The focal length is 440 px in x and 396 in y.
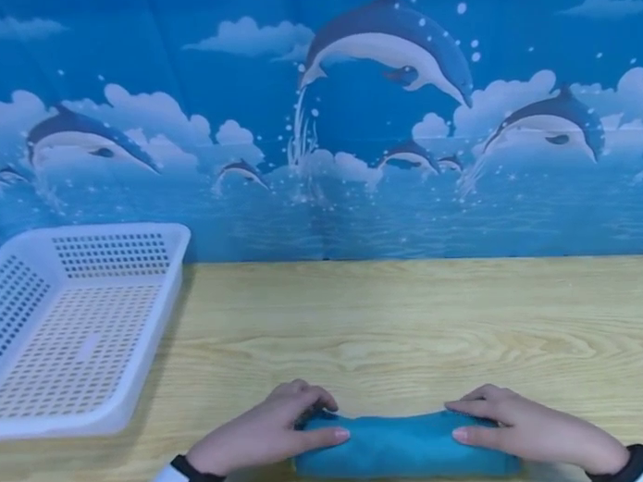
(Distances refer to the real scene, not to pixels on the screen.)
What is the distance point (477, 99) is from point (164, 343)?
1.773 ft

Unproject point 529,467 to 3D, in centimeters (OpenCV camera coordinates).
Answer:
(21.7, 26.3, 43.6)

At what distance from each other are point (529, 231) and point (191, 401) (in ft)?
1.837

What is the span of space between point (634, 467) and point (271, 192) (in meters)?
0.517

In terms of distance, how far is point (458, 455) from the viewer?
1.381 feet

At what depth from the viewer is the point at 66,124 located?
567 millimetres

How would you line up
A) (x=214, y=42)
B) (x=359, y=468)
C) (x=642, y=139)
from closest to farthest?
(x=359, y=468)
(x=214, y=42)
(x=642, y=139)

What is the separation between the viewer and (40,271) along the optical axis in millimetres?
704

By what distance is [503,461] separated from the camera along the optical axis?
1.366 ft

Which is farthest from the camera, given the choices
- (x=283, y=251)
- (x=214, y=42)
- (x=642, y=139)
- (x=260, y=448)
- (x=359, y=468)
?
(x=283, y=251)

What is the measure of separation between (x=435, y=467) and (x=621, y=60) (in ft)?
1.699

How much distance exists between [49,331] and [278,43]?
0.535m

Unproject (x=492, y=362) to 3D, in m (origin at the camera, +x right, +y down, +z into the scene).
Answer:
(0.226, 0.179, 0.559)

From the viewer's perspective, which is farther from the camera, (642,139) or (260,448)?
(642,139)

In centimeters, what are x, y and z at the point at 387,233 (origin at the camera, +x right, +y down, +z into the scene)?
(10.5, -1.3, 68.3)

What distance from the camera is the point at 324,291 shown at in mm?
686

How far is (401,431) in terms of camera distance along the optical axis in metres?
0.431

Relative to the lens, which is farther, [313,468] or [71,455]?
[71,455]

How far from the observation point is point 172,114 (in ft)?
1.775

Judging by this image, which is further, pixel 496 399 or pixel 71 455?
pixel 71 455

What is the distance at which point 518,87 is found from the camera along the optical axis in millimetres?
491

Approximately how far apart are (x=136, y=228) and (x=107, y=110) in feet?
0.694

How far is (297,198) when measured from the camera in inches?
25.28
